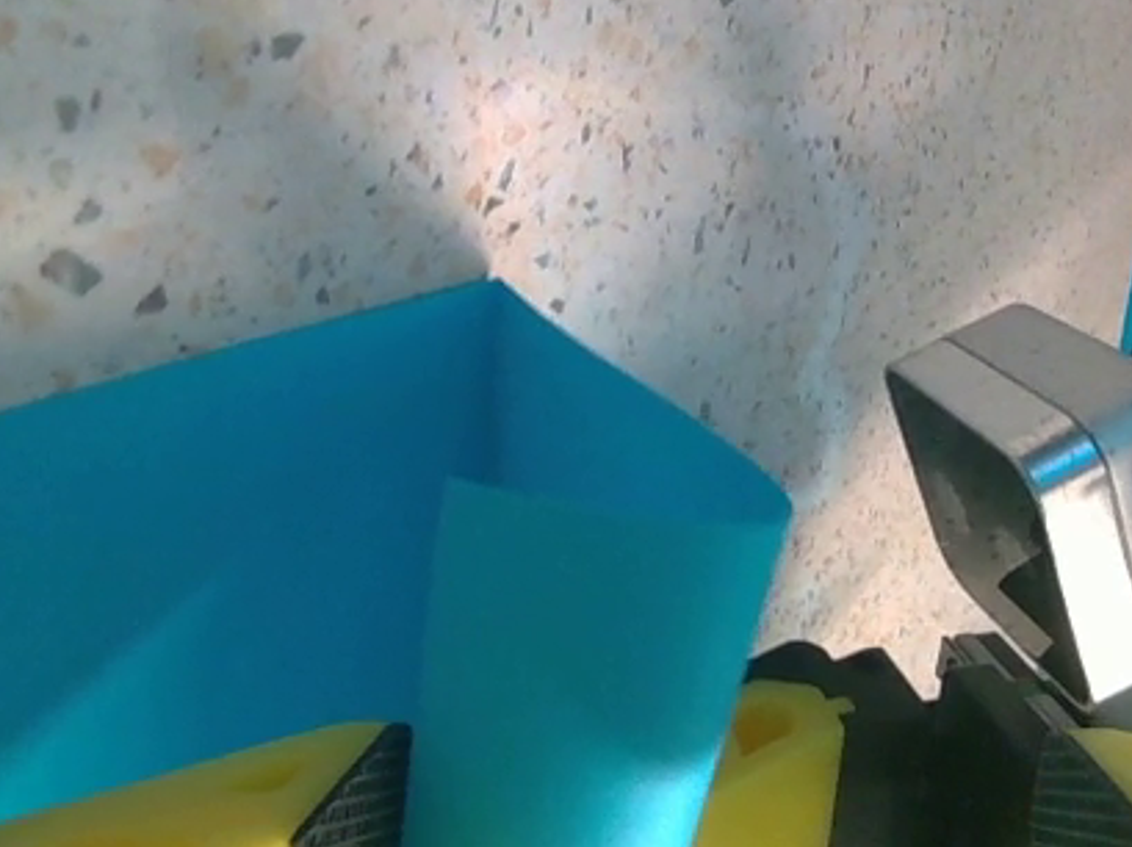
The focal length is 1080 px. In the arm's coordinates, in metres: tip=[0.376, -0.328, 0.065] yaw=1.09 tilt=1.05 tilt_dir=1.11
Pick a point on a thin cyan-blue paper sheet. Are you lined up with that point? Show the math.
Thin cyan-blue paper sheet: pixel (416, 513)
Spot straight below the gripper: (310, 589)
Gap right in the picture ≈ 0.016 m
Gap up in the picture ≈ 0.000 m
Picture right, in the arm's axes = (cos(yaw), sin(yaw)) = (cos(1.09), sin(1.09)) = (0.462, 0.887)
Picture up, in the arm's axes = (-sin(yaw), cos(yaw)) = (-0.887, 0.462)
Move = gap right × picture right + gap up × picture up = 0.016 × (0.462, 0.887) + 0.000 × (-0.887, 0.462) = (0.007, 0.014) m
New position = tip + move = (0.376, -0.328) + (0.007, 0.014) = (0.383, -0.314) m
Distance to move = √(0.007² + 0.014²) = 0.016 m
Lined up (within 0.02 m)? 0.016 < 0.02, so yes
